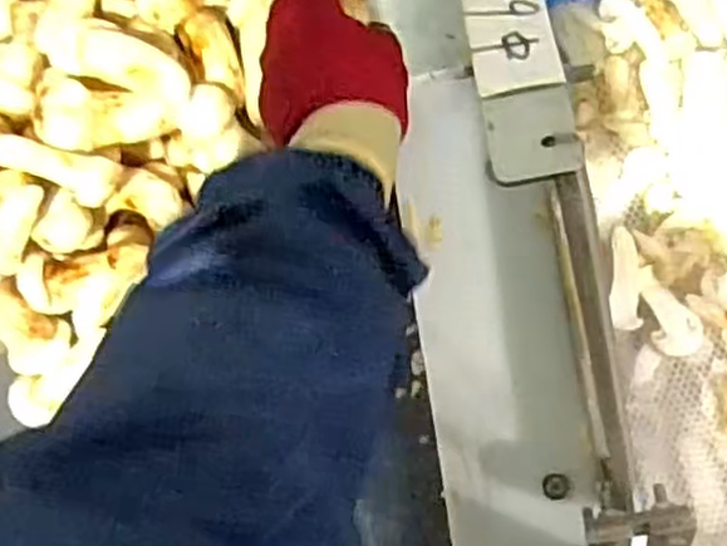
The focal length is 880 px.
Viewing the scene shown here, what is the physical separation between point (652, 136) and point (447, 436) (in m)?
0.38

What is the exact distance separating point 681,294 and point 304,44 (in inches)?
16.02

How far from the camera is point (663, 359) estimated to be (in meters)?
0.74

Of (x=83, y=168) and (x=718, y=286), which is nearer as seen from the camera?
(x=83, y=168)

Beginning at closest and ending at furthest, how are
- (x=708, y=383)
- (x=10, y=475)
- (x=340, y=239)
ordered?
(x=10, y=475), (x=340, y=239), (x=708, y=383)

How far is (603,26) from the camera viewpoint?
78.4 centimetres

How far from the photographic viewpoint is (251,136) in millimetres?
591

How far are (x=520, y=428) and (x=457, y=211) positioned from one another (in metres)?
0.14

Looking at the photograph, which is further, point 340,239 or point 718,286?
point 718,286

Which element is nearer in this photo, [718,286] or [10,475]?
[10,475]

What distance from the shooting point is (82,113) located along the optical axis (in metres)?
0.56

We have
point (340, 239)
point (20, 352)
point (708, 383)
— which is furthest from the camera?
point (708, 383)

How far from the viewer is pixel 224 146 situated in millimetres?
582

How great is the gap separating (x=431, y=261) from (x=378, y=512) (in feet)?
0.54

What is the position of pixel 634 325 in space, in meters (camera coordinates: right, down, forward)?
(0.235, 0.046, 0.745)

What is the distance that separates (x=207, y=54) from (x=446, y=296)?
0.734ft

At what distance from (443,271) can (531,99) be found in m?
0.27

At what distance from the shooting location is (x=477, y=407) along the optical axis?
0.55m

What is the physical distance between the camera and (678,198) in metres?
0.77

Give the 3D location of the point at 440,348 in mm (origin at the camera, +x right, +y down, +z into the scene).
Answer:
(49, 48, 554)

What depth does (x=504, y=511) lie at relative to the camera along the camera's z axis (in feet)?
1.77

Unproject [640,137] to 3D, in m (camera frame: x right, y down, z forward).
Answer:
(0.249, -0.122, 0.773)

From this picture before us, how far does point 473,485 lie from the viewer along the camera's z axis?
0.55 metres
